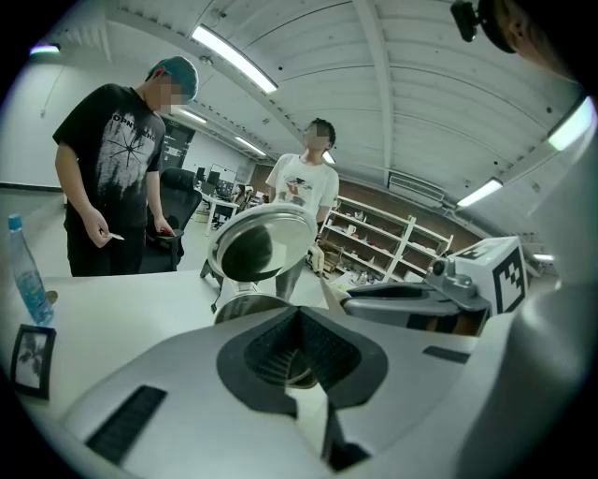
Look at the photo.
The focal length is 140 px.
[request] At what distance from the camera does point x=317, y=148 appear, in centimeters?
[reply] 76.9 cm or so.
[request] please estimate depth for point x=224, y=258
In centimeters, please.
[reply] I'd estimate 12.7 cm.
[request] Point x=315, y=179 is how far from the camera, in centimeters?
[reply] Depth: 79.5 cm.
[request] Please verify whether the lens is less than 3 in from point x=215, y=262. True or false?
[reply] false
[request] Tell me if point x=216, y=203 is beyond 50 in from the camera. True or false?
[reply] true
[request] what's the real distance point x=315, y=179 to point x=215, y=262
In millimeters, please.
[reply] Approximately 786 mm.
